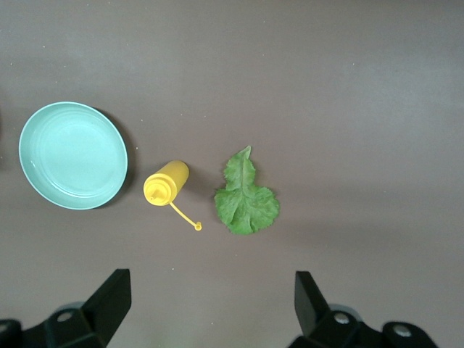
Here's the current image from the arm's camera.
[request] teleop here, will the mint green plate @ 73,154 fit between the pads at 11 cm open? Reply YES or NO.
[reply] NO
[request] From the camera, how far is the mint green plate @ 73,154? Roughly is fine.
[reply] 53 cm
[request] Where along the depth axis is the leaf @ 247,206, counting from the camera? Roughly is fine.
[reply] 54 cm
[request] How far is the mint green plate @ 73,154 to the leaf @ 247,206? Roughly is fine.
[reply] 34 cm
